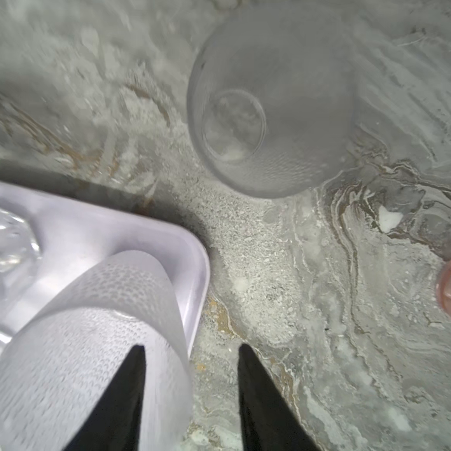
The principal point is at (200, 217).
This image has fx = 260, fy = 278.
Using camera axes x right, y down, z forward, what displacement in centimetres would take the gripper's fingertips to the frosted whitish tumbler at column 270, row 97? 5.5, -12.8, 9.3
